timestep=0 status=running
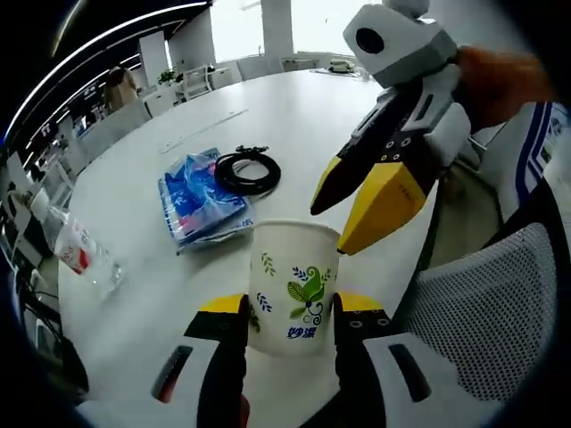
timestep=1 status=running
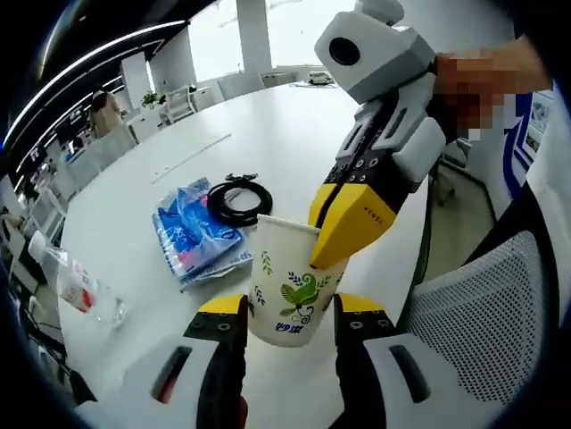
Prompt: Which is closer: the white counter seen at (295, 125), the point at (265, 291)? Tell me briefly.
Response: Looks like the point at (265, 291).

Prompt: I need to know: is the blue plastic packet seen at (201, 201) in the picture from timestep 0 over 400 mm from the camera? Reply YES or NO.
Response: NO

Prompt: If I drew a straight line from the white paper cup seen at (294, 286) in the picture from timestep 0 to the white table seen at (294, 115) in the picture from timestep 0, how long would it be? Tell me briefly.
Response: About 481 mm.

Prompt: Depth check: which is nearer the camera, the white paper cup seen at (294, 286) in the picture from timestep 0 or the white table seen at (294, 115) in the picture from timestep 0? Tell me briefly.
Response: The white paper cup, I think.

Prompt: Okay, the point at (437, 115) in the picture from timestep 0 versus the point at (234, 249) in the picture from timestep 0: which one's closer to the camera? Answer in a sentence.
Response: That would be the point at (437, 115) in the picture from timestep 0.

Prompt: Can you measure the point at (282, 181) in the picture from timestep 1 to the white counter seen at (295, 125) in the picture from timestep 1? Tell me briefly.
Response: Looks like 304 mm.

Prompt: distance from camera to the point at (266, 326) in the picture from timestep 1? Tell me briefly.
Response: 98 mm, roughly.

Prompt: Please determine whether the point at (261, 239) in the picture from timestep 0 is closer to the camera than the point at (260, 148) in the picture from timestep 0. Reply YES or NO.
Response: YES

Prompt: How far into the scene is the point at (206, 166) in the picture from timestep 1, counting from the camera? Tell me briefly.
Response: Roughly 415 mm from the viewpoint.

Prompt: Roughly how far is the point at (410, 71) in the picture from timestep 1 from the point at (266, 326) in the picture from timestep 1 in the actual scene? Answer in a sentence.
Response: That's roughly 175 mm.

